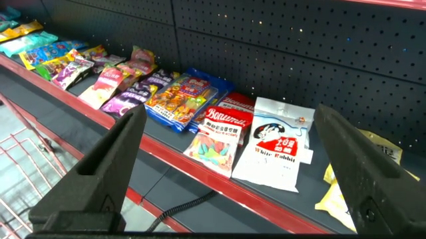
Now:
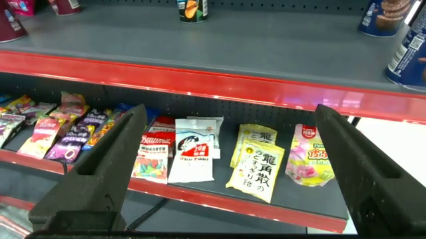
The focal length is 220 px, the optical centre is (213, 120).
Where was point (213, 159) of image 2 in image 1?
[301, 163]
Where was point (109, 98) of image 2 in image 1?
[180, 61]
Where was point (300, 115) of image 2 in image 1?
out of view
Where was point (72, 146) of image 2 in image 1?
[130, 103]
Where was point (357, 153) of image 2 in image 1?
on the gripper
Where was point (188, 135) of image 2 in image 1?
[270, 122]
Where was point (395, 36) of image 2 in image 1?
out of view
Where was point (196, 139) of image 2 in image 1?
[281, 130]
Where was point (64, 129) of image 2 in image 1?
[126, 84]
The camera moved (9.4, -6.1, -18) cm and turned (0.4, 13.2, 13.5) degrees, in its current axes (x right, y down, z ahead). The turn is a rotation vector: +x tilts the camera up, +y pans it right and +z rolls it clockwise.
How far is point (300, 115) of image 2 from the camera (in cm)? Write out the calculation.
In image 1: out of view, so can't triangulate
Depth by eye ~ 74.4 cm
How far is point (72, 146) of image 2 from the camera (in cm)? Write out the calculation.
In image 1: (130, 103)
Lens distortion: small
With the camera's turn undone = (130, 103) rotated by (-0.4, -13.2, -13.5) degrees = (64, 131)
Disparity in y = 131 - 146 = -15 px
Pixels from centre = 131 - 120 = 11 px
Depth = (focal length * move down - pixels from centre * move ahead) / disparity = (220 * (-6.1) - 11 * (-18)) / (-15) = (-1342 - (-198)) / (-15) = -1144 / (-15) = 76.3 cm
